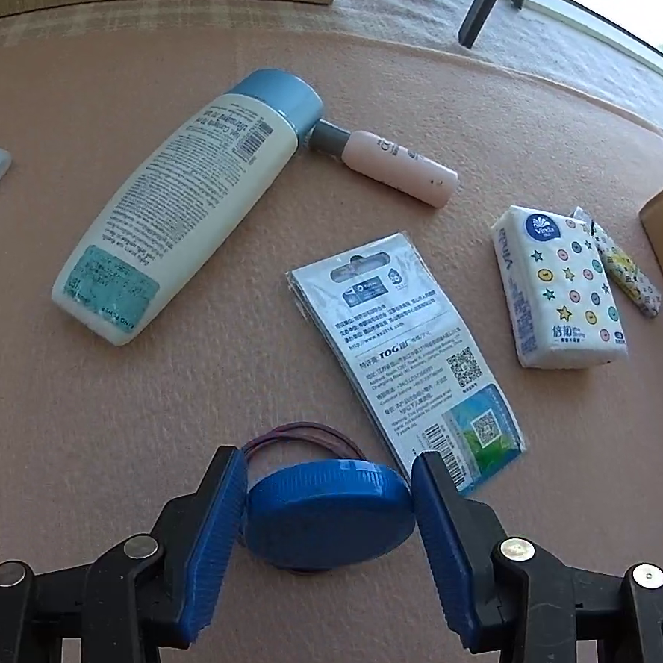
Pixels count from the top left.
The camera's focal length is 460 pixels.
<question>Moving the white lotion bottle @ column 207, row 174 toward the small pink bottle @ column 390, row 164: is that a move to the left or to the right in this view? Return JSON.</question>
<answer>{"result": "right"}</answer>
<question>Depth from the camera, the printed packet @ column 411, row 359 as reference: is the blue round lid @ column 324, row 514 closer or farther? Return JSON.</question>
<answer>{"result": "closer"}</answer>
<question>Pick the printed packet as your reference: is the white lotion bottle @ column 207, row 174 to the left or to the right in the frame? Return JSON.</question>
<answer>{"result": "left"}</answer>
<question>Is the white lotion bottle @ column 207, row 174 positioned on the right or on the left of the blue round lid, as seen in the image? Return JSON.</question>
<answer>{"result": "left"}</answer>
